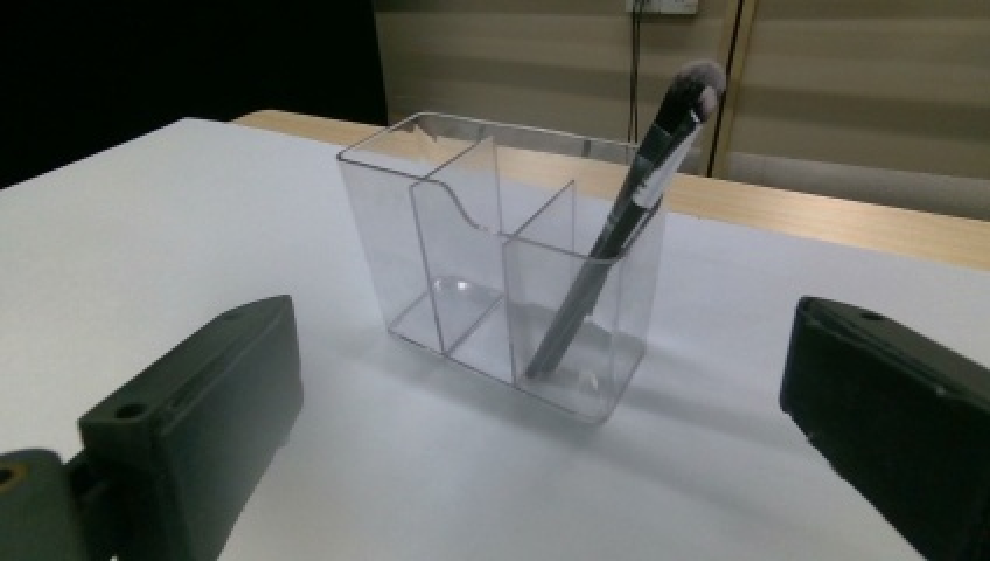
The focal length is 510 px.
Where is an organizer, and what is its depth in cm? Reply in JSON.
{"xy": [486, 298], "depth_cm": 20.7}
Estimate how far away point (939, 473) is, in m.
0.063
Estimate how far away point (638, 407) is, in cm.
22.0
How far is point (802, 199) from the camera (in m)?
0.383
